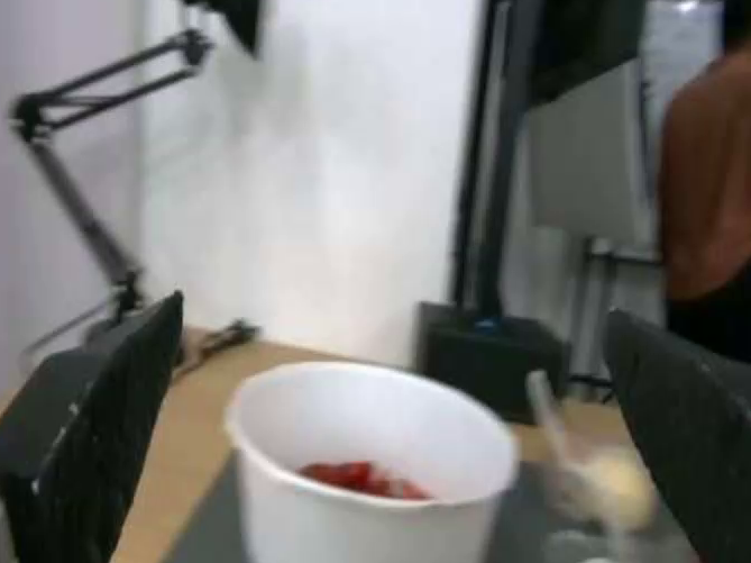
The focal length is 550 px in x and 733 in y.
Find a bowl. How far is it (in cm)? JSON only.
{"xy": [372, 511], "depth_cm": 35.0}
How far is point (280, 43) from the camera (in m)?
0.878
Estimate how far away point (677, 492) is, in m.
0.102
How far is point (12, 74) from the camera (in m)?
0.907
